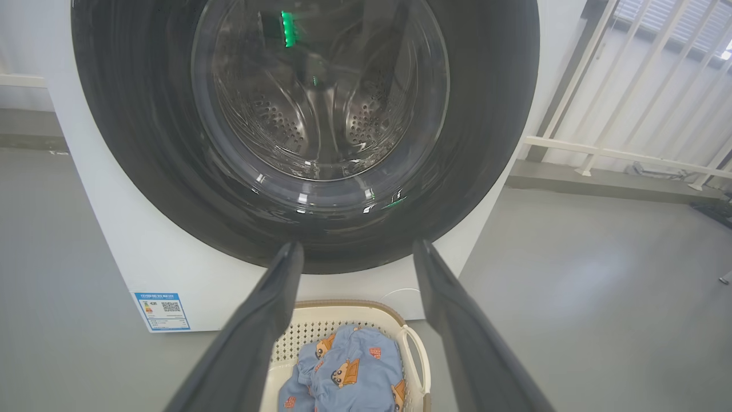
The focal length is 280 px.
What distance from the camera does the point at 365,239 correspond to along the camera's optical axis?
1.323 feet

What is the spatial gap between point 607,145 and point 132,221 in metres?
1.800

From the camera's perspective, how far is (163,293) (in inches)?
17.51

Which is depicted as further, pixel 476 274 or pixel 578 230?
pixel 578 230

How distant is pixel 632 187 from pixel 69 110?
189.6 centimetres

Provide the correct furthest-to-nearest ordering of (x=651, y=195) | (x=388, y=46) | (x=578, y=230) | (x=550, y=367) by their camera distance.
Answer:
(x=651, y=195) > (x=578, y=230) > (x=550, y=367) > (x=388, y=46)

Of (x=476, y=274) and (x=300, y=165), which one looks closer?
(x=300, y=165)

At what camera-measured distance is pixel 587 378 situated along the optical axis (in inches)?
22.56

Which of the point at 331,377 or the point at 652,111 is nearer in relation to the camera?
the point at 331,377

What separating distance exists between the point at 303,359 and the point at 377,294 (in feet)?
0.556

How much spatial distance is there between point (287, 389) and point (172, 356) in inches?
8.72

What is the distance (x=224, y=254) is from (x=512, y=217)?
1047 mm

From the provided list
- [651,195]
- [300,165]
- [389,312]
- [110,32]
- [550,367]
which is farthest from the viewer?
[651,195]

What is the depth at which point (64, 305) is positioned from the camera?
0.526m

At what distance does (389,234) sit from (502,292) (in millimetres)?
523

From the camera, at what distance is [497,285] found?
77.1 cm

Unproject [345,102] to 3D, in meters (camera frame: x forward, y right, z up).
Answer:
(0.377, -0.027, 0.130)

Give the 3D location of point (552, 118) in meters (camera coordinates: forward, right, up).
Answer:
(1.315, 0.893, 0.382)

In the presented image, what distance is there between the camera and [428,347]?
579 millimetres

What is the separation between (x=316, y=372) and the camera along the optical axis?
427 mm

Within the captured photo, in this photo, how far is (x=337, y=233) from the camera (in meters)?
0.398

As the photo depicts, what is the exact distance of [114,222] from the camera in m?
0.358

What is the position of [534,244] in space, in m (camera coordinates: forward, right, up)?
(0.967, 0.588, -0.159)
